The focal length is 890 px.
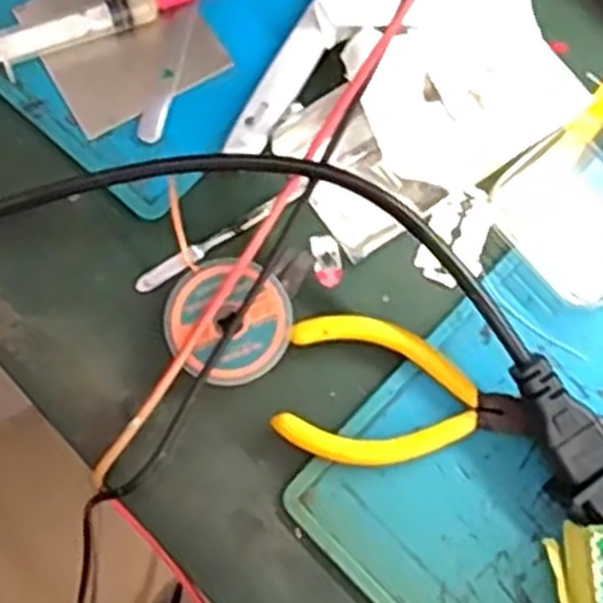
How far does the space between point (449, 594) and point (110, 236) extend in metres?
0.181

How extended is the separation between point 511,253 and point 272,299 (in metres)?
0.097

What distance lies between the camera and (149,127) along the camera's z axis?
1.151 ft

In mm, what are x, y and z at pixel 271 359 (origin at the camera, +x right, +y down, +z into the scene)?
(-11, 21, 330)

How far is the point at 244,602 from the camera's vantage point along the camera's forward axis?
324 millimetres

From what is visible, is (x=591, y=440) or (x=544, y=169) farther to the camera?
(x=544, y=169)

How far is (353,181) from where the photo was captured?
32.0 cm

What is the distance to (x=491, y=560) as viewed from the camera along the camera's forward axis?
12.99 inches

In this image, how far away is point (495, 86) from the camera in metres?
0.361

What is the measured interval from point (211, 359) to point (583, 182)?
167mm

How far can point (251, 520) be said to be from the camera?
32.9 cm

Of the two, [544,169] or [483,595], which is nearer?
[483,595]

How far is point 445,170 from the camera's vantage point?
0.359 meters

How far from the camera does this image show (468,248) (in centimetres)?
35.5

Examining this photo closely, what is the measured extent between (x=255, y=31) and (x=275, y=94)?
3.2cm

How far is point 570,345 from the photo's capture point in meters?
0.347

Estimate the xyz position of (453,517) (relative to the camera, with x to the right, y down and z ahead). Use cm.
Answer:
(5.5, 7.7, 33.1)

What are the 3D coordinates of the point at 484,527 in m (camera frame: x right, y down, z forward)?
(0.066, 0.081, 0.332)

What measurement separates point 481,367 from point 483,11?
0.147 m

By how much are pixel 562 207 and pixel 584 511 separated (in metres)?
0.119
